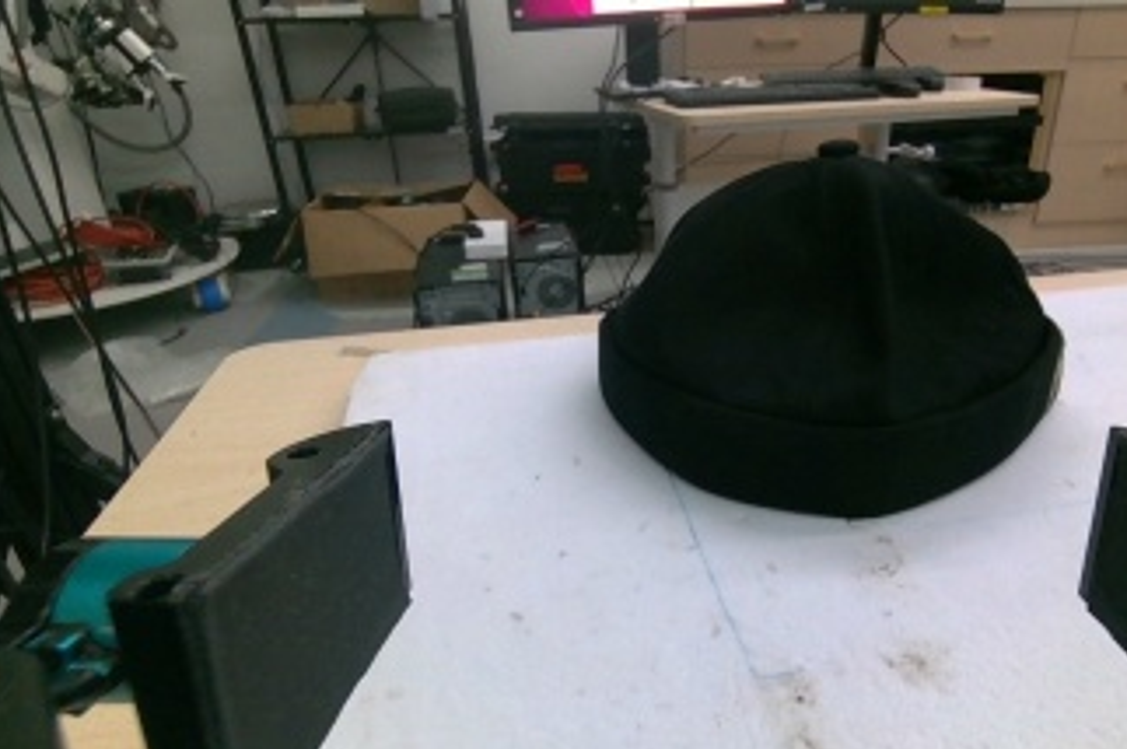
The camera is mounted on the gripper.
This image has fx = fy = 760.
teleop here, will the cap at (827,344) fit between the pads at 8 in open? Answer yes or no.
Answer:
Yes
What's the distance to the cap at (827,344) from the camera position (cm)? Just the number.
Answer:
26.7
